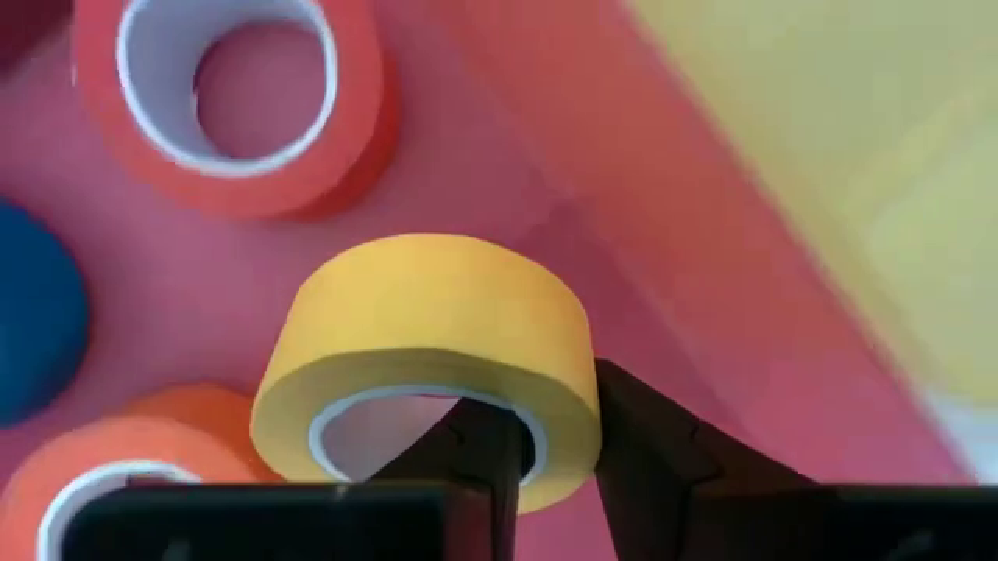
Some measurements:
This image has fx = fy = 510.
Suppose the gripper picks items starting from the bottom of the frame and working up. Which of the orange tape @ column 144, row 39 or the yellow tape @ column 431, row 314 does it pick second? -> the orange tape
So that the arms' paths don't cross, which object should the left-hand arm in the image handle, the orange tape @ column 144, row 39 or the yellow tape @ column 431, row 314? -> the orange tape
To have a horizontal scan of the image reach the orange tape @ column 144, row 39 only after the yellow tape @ column 431, row 314, should it begin at the right or left edge? -> right
Should the operator aim the camera further right or left to frame the blue tape roll @ column 42, row 293 in the middle? -> left
Sweeping upward from the bottom border of the picture, would the orange tape @ column 144, row 39 be reached before the yellow tape @ column 431, row 314? -> no
Suppose the blue tape roll @ column 42, row 293 gets nudged to the left in the picture; would it end up more centred? -> no
